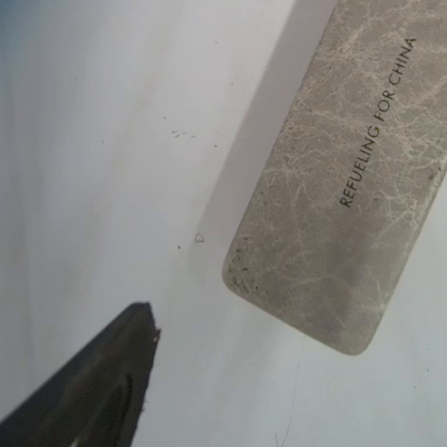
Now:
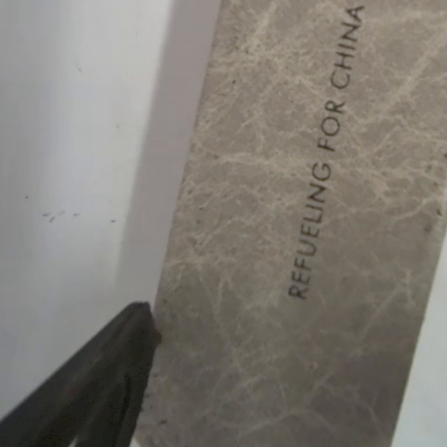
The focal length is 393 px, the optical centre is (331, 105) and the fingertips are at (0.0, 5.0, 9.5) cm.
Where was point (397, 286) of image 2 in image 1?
[407, 209]
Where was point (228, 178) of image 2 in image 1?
[315, 124]
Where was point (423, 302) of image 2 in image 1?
[421, 222]
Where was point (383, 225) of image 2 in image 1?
[404, 171]
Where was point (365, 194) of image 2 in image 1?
[397, 150]
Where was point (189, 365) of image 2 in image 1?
[268, 235]
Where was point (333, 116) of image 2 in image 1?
[386, 100]
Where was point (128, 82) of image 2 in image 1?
[248, 55]
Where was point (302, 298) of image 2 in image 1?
[347, 206]
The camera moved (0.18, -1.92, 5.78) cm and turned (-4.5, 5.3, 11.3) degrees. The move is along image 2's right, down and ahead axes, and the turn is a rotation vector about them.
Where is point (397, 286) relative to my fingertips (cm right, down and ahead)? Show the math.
In image 1: (407, 209)
Lens distortion: small
With the camera's turn undone = (407, 209) rotated by (4.5, -5.3, -11.3) degrees = (384, 163)
Shift in y = 163 - 286 = -123 px
Pixels from centre = 163 - 105 = 58 px
Depth = (focal length * move down - pixels from centre * move ahead) / shift = (393 * (-1.92) - 58 * 5.78) / (-123) = (-754.56 - 335.24) / (-123) = -1089.8 / (-123) = 8.9 cm
Right of the camera ~ 1.5 cm
Down from the camera ~ 3.8 cm
Offset = (right, down, depth) - fingertips = (1.5, 3.8, 8.9) - (0.0, 5.0, 9.5) = (1.5, -1.2, -0.6) cm
Would the fingertips close on that exact spot? maybe
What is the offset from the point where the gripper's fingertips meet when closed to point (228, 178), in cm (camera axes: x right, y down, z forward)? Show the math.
In image 1: (315, 124)
Lens distortion: small
With the camera's turn undone = (315, 124) rotated by (4.5, -5.3, -11.3) degrees = (280, 100)
Shift in y = 100 - 178 = -78 px
Pixels from centre = 100 - 105 = -5 px
Depth = (focal length * move down - pixels from centre * move ahead) / shift = (393 * (-1.92) - (-5) * 5.78) / (-78) = (-754.56 - (-28.9)) / (-78) = -725.66 / (-78) = 9.3 cm
Right of the camera = (x - centre x) * depth / focal length = (228 - 331) * 9.3 / 393 = -2.4 cm
Down from the camera = (y - centre y) * depth / focal length = (178 - 105) * 9.3 / 393 = 1.7 cm
Offset = (right, down, depth) - fingertips = (-2.4, 1.7, 9.3) - (0.0, 5.0, 9.5) = (-2.4, -3.3, -0.2) cm
Would the fingertips close on that exact spot? no
